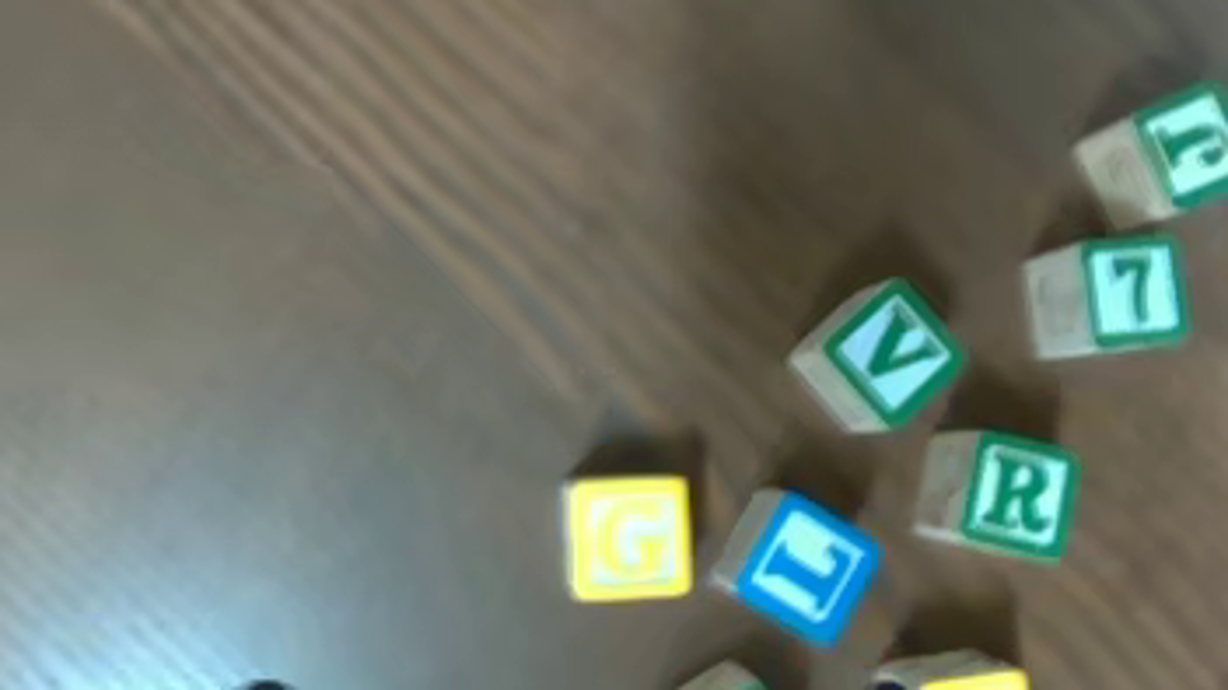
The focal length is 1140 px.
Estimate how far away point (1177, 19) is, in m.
0.351
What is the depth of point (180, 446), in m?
0.312
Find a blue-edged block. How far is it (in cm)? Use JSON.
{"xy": [802, 558], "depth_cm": 29.5}
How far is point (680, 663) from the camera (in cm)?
32.0
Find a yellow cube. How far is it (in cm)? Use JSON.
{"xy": [631, 537], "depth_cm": 29.2}
